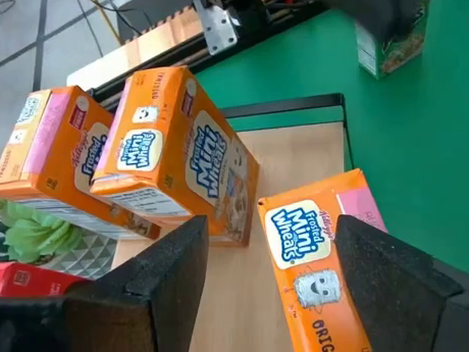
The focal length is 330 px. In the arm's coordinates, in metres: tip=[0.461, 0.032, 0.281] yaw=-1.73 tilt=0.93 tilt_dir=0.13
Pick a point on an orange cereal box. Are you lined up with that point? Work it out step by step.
Orange cereal box: at (307, 255)
Spot straight below the gripper: (280, 236)
Offset right in the image ≈ 0.008 m
Offset up in the image ≈ -0.008 m
Image right, in the arm's axes = (cos(yaw), sin(yaw)) = (cos(-1.73), sin(-1.73)) = (-0.159, -0.987)
Image up, in the arm's axes = (-sin(yaw), cos(yaw)) = (0.987, -0.159)
Move = offset right × image right + offset up × image up = 0.008 × (-0.159, -0.987) + (-0.008) × (0.987, -0.159) = (-0.009, -0.007) m
Goal = tip + move = (0.461, 0.032) + (-0.009, -0.007) = (0.452, 0.025) m
Length of the move = √((-0.009)² + (-0.007)²) = 0.011 m
Lined up (within 0.02 m)? 0.011 < 0.02, so yes
